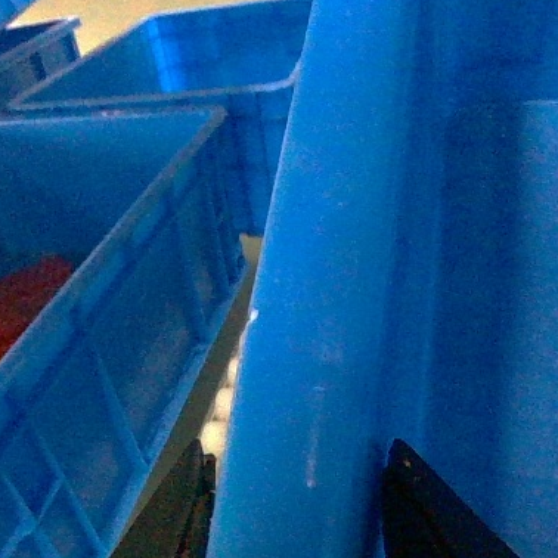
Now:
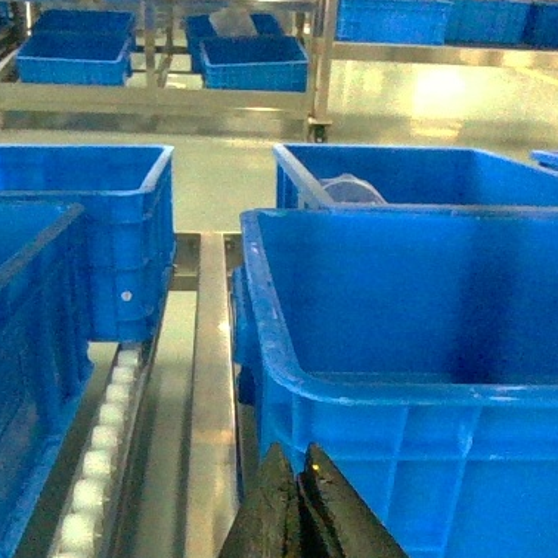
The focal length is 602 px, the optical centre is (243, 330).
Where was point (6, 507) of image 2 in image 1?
[152, 420]
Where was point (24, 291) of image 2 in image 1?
[156, 227]
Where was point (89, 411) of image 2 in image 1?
[246, 309]
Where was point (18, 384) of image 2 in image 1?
[157, 313]
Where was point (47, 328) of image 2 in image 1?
[188, 250]
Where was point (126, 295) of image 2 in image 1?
hidden
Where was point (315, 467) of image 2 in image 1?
on the gripper
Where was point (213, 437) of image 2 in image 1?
hidden
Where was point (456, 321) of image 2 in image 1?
out of view
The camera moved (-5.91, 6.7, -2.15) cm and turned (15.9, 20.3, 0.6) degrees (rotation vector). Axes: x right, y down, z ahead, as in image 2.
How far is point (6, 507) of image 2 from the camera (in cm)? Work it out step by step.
In image 1: (152, 420)
Lens distortion: small
Without the rotation = (152, 420) rotated by (-15.9, -20.3, -0.6) degrees = (-110, 634)
Parallax in y = 634 - 507 = 127 px
Pixels from centre = 634 - 330 = 304 px
Depth = (focal length · move down - pixels from centre · move ahead) / parallax = (602 · 6.7 - 304 · (-2.15)) / 127 = (4033.4 - (-653.6)) / 127 = 4687 / 127 = 36.9 cm
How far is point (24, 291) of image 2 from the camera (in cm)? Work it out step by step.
In image 1: (156, 227)
Lens distortion: small
Without the rotation = (156, 227) rotated by (-15.9, -20.3, -0.6) degrees = (-84, 397)
Parallax in x = -84 - 24 = -108 px
Pixels from centre = -84 - 243 = -327 px
Depth = (focal length · move right - pixels from centre · move ahead) / parallax = (602 · (-5.91) - (-327) · (-2.15)) / (-108) = (-3557.82 - 703.05) / (-108) = -4260.87 / (-108) = 39.5 cm
